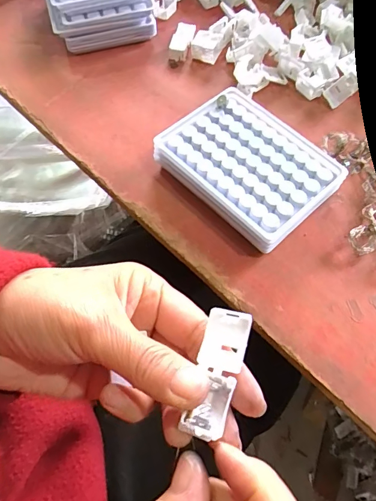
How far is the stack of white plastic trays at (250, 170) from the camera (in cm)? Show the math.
Edges: (191, 113), (309, 215)
Physical size ≈ 12.8 cm
Size in pixels = sqrt((309 - 191)^2 + (215 - 113)^2) = 156 px
Focal length ≈ 400 px
Distance from the camera = focal length * physical size / size in pixels = 400 * 12.8 / 156 = 32.8 cm
